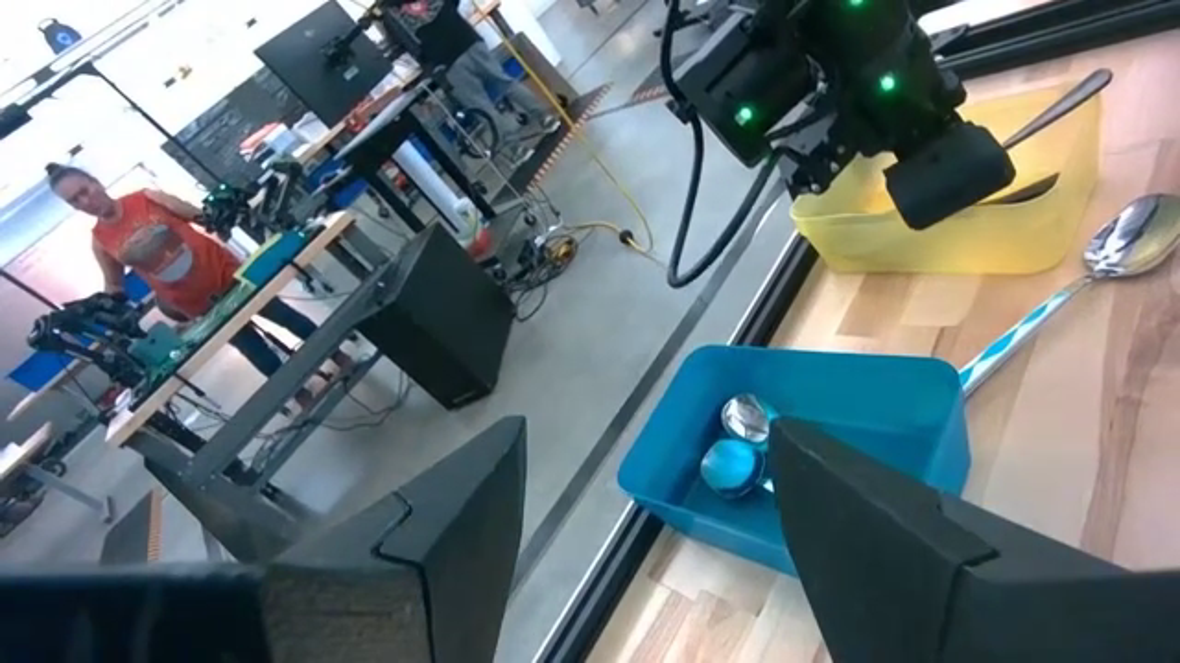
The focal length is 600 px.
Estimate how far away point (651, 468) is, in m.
0.409
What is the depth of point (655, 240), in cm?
257.7
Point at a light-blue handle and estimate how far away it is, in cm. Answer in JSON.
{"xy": [1022, 337], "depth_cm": 35.6}
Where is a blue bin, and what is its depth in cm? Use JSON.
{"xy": [878, 398], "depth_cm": 35.8}
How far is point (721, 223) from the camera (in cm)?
234.9
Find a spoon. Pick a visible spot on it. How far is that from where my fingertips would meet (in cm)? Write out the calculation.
Where the fingertips would meet: at (650, 441), depth ≈ 11.0 cm
Spoon: at (734, 461), depth ≈ 41.1 cm
Ahead = object depth - fingertip depth = 41.1 - 11.0 = 30.1 cm
Right of the fingertips ≈ 8.6 cm
Down from the fingertips ≈ 6.7 cm
Distance = √(ahead² + right² + down²) = √(30.1² + 8.6² + 6.7²) = 32.0 cm
